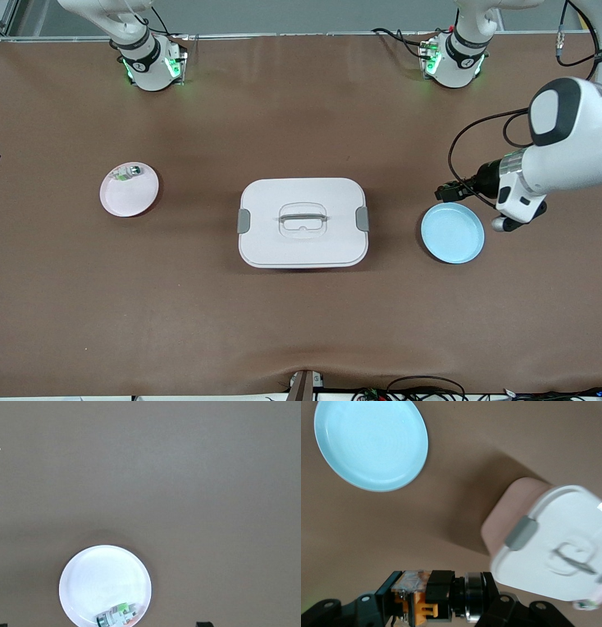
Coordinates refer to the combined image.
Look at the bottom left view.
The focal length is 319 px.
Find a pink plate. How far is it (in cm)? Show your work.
Position in the image: (104, 591)
Edge pixels: (59, 590), (151, 590)
Apparent span = 151 − 59 = 92 px
Real span ≈ 18.5 cm
Depth = focal length × real span / apparent span = 319 × 18.5 / 92 = 64.1 cm
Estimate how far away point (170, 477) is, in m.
0.63
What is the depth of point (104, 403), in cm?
61.5
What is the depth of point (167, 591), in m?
0.65
